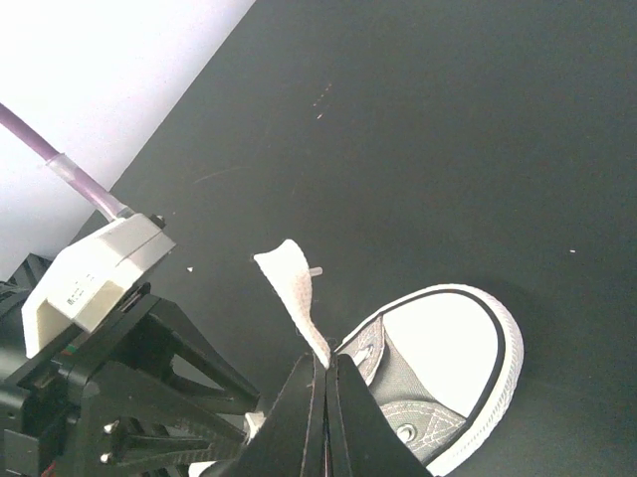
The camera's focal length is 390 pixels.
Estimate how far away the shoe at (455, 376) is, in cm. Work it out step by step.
Physical span ≈ 8.1 cm
Opposite edges: (398, 300), (493, 427)
Span in pixels = √((493 − 398)² + (427 − 300)²) = 159 px
Depth = focal length × physical span ÷ span in pixels = 390 × 8.1 ÷ 159 = 19.9 cm
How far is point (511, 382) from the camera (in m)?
0.190
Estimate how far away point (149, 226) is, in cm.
17.7
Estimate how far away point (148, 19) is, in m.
0.520
